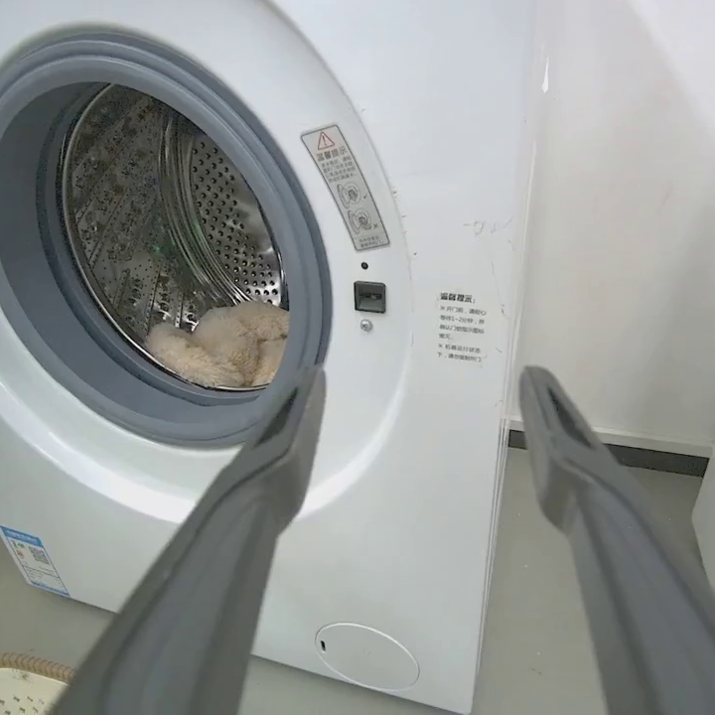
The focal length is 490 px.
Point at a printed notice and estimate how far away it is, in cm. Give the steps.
Location: (462, 316)
Edge pixels: (461, 361), (462, 293)
Size in the image = √((462 - 461)² + (361 - 293)²) = 68 px
Physical size ≈ 4.7 cm
Depth = focal length × physical size / size in the image = 490 × 4.7 / 68 = 33.9 cm
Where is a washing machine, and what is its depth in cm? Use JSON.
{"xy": [86, 170], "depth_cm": 49.5}
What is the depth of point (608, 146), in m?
0.70
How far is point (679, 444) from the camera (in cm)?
87.6
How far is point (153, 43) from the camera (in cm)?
31.4
